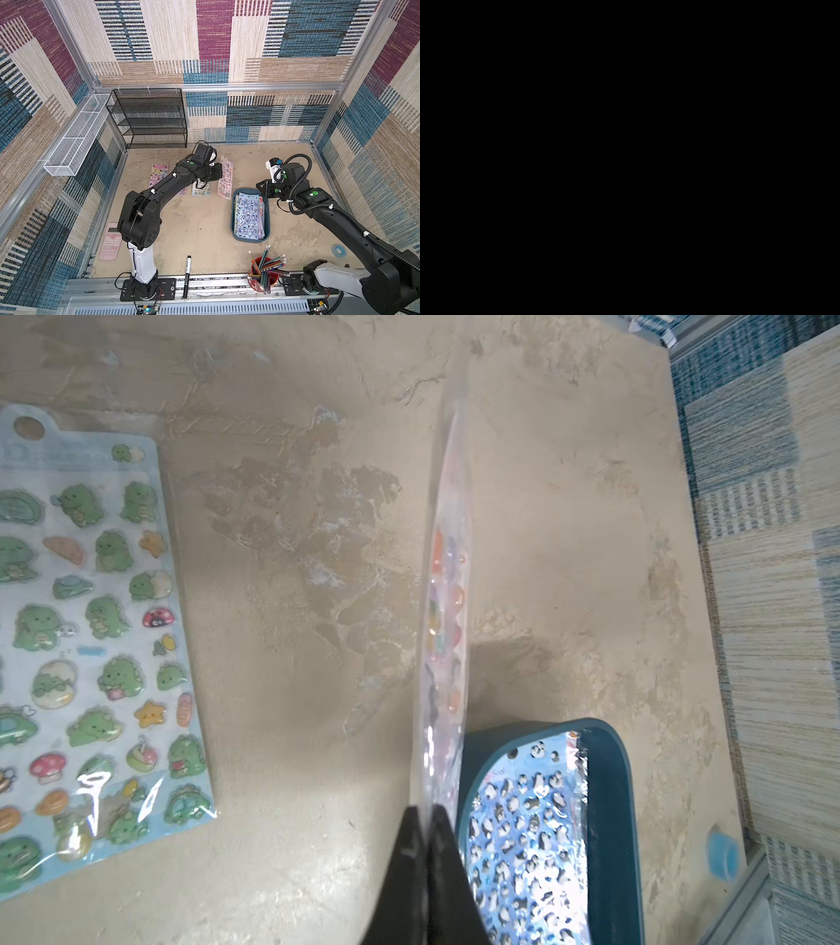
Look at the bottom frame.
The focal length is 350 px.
Please report the distance between the lens and the surface at 542,654. (Unit: millimetres) Roughly is fine.

319 millimeters

Estimate the distance from the camera to the dinosaur sheet near 63,641. (Unit: millimetres) Roughly is fine.

165 millimeters

Estimate the camera's range to the surface at 592,706. (Unit: millimetres) Roughly is fine.

350 millimeters

